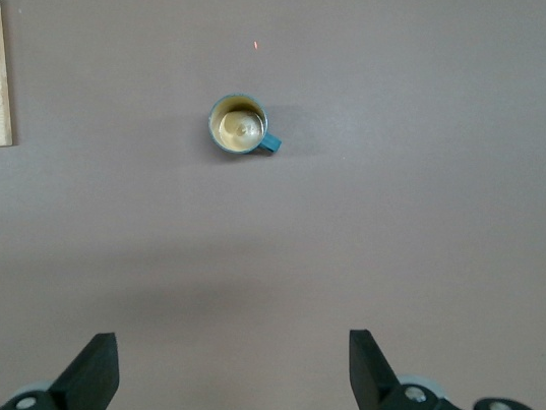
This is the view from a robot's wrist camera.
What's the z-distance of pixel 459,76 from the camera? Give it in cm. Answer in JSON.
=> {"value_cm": 63.3}
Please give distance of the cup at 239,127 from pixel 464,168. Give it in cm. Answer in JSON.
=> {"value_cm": 37.0}
